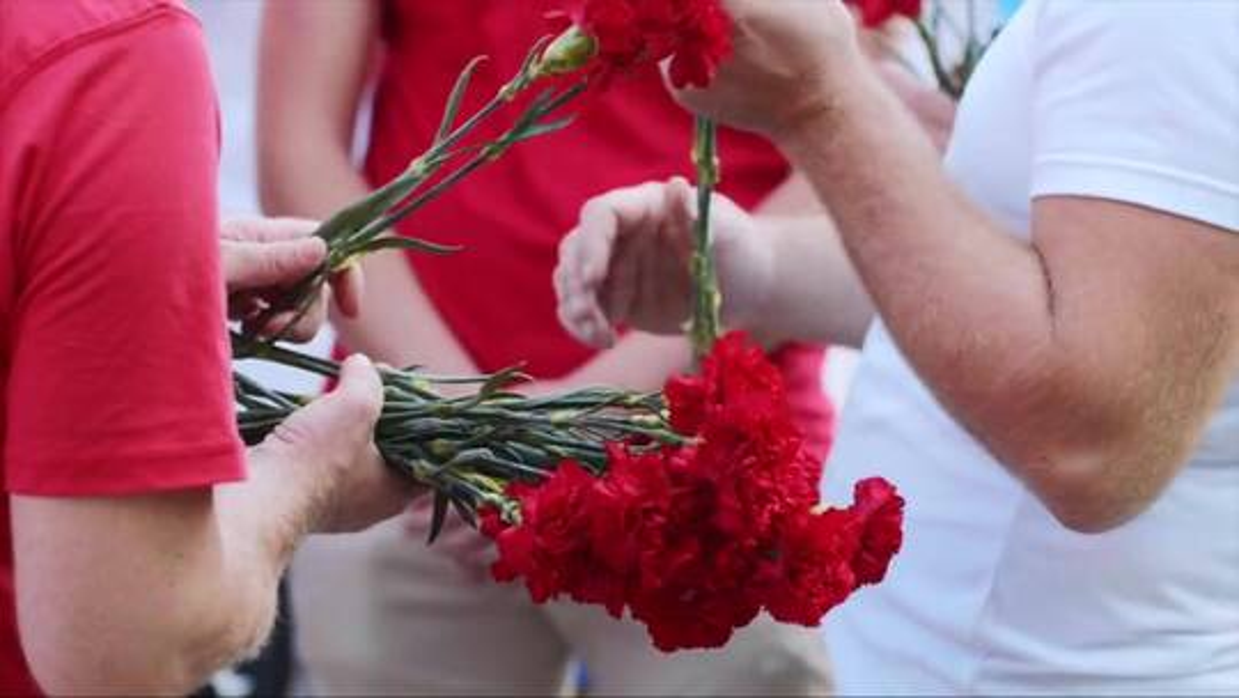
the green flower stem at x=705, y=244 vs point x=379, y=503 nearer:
point x=379, y=503
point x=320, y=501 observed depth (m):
1.61
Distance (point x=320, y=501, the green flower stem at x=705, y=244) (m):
0.42
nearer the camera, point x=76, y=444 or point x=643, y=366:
point x=76, y=444
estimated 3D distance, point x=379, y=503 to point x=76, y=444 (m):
0.26
